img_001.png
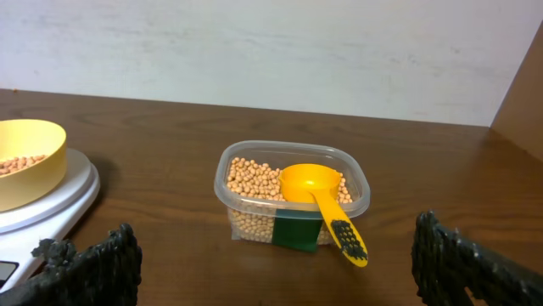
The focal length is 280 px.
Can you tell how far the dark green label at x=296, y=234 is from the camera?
Approximately 27.8 cm.
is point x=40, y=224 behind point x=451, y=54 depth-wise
no
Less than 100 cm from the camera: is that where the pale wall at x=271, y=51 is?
yes
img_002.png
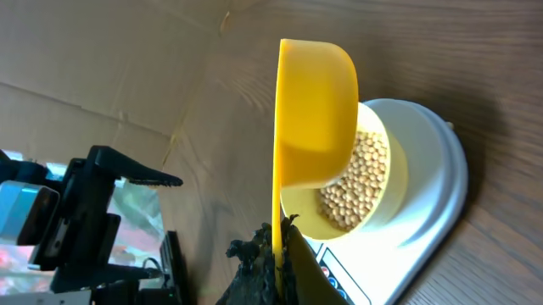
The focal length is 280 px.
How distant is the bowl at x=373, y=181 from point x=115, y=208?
Approximately 106.5 cm.
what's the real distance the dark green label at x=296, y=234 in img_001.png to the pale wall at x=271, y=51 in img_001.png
~40.3 cm
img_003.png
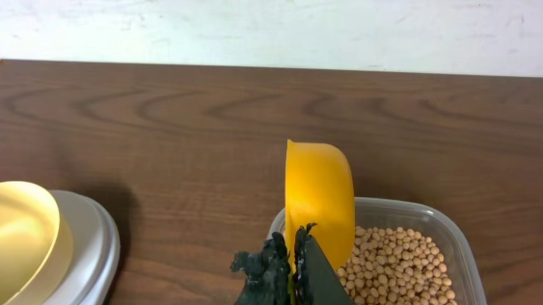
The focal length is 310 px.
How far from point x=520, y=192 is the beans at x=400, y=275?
Straight line: 22.6 cm.
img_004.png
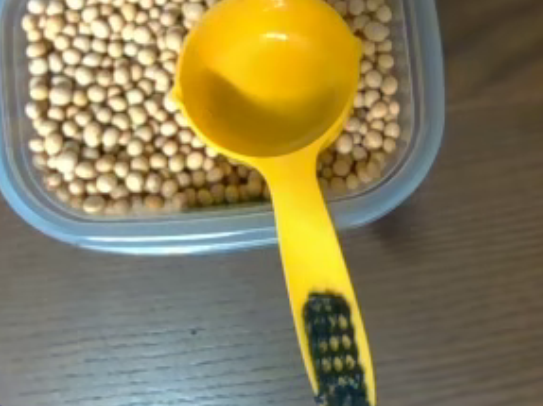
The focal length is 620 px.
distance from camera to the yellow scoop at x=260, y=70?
I'd say 22.6 cm.
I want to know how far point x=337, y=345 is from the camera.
Somewhere near 20.0 cm.
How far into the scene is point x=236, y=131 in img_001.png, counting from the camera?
It's 51.5 cm away.
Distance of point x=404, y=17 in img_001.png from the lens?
That's 53.8 cm.
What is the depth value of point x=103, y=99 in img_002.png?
85.2 cm, roughly.
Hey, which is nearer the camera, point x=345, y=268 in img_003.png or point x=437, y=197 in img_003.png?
Point x=345, y=268 in img_003.png is the nearer one.
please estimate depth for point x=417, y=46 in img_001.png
Looks like 56.5 cm.
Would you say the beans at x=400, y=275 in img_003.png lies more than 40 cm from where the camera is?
no
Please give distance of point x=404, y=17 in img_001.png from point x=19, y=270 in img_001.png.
Just about 67.5 cm.
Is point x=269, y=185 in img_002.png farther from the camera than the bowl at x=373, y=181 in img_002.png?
yes
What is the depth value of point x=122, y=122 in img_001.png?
About 51.0 cm from the camera.
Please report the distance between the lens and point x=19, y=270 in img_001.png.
Close to 23.1 cm.
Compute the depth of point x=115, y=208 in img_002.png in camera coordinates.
Its depth is about 103.4 cm.
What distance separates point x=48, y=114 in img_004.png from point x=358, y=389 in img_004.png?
Just about 14.7 cm.
